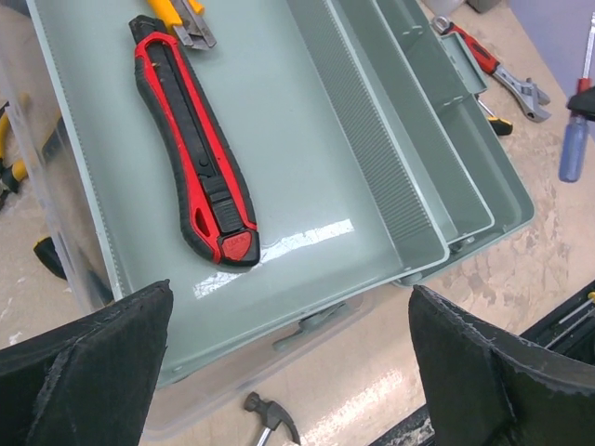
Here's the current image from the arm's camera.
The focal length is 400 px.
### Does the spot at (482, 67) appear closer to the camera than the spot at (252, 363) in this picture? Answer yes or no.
no

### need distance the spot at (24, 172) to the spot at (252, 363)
About 283 mm.

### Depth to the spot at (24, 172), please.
Looks like 383 mm.

